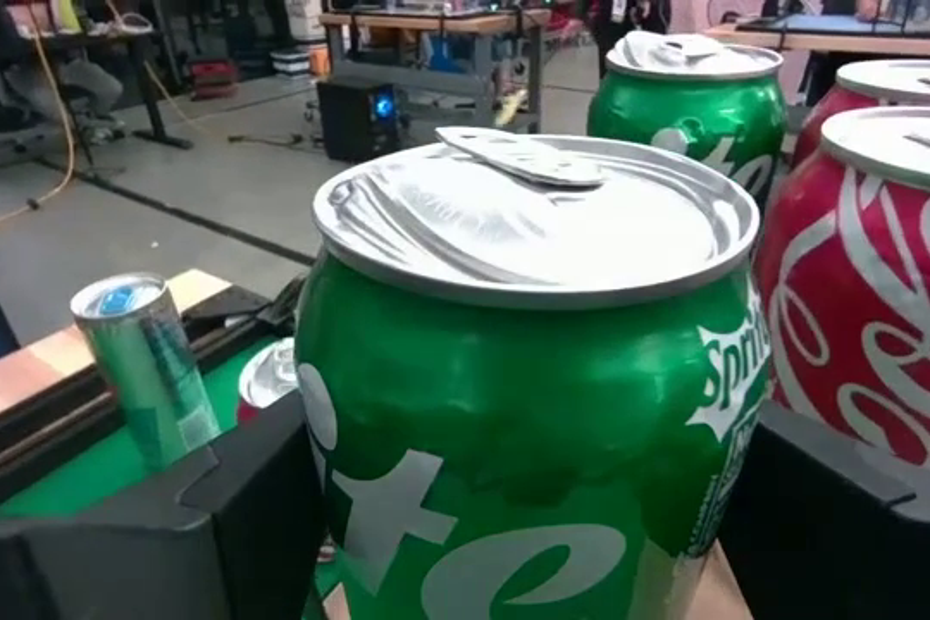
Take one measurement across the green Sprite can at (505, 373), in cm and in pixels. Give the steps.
True size ≈ 6.1 cm
Edges: (298, 373), (765, 373)
Apparent size = 765 − 298 = 467 px
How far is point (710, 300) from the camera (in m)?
0.065
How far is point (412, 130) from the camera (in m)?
3.548
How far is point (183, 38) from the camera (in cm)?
434.8
